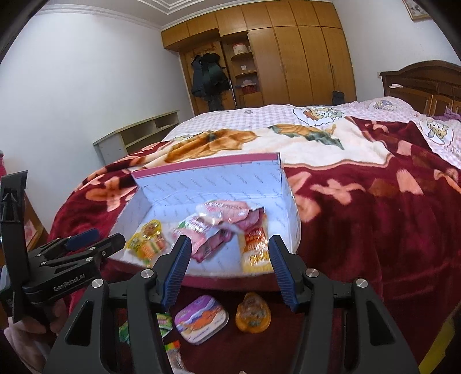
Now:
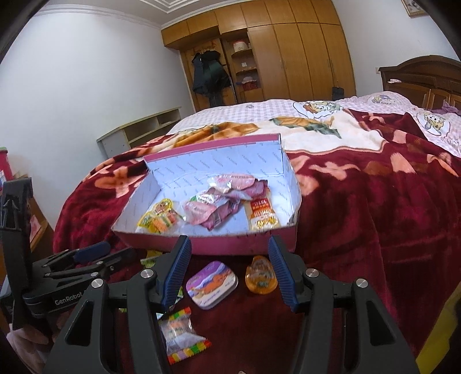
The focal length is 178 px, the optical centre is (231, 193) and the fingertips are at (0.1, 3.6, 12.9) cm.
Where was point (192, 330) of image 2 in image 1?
[181, 365]
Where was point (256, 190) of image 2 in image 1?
[250, 221]
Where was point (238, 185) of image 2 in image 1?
[230, 217]
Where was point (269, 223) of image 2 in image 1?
[263, 259]
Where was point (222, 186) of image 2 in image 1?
[212, 215]
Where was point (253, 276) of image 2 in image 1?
[244, 315]
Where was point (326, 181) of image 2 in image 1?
[328, 205]
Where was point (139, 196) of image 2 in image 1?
[128, 214]
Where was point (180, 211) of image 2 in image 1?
[169, 238]
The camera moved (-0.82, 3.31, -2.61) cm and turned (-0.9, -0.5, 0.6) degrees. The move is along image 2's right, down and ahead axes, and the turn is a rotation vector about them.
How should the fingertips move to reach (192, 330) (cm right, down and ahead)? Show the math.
Match in image 1: (181, 365)
Lens distortion: too large to triangulate
Depth ≈ 14.4 cm
Right of the camera ≈ -4.1 cm
Down from the camera ≈ 14.6 cm
From the fingertips = (right, down, depth) - fingertips = (-4.1, 14.6, 14.4) - (0.1, 3.6, 12.9) = (-4.2, 11.0, 1.5) cm
Would the fingertips close on that exact spot? no
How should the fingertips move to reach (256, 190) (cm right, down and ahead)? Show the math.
Match in image 1: (250, 221)
Lens distortion: small
With the camera's turn undone = (250, 221) rotated by (0.9, 0.5, -0.6) degrees = (252, 218)
Shift in y = 218 - 190 = 28 px
Pixels from centre = 218 - 193 = 25 px
Depth = (focal length · move down - pixels from centre · move ahead) / shift = (178 · 3.31 - 25 · (-2.61)) / 28 = (589.18 - (-65.25)) / 28 = 654.43 / 28 = 23.4 cm
Right of the camera = (x - centre x) · depth / focal length = (256 - 231) · 23.4 / 178 = 3.3 cm
Down from the camera = (y - centre y) · depth / focal length = (190 - 193) · 23.4 / 178 = -0.4 cm
From the fingertips = (right, down, depth) - fingertips = (3.3, -0.4, 23.4) - (0.1, 3.6, 12.9) = (3.2, -4.0, 10.5) cm
Would the fingertips close on that exact spot? no
